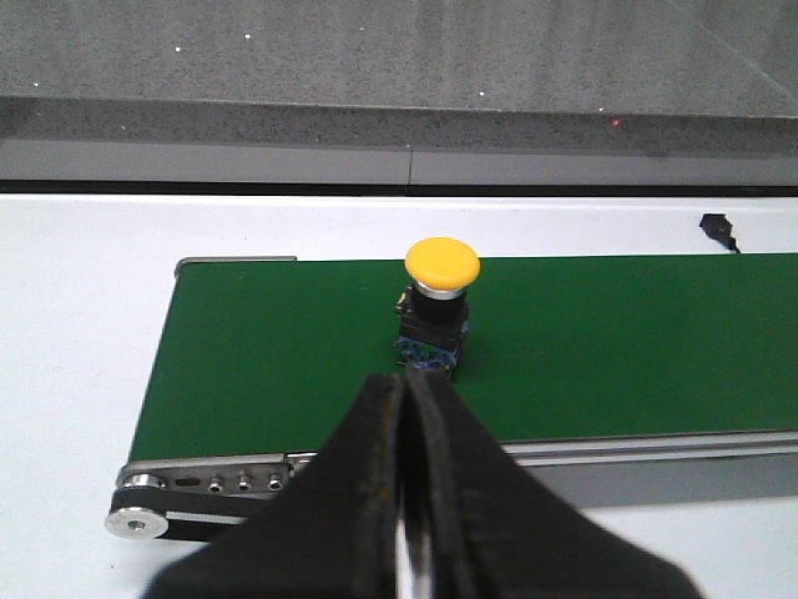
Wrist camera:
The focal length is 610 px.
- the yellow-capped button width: 36 millimetres.
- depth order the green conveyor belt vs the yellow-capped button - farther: The green conveyor belt.
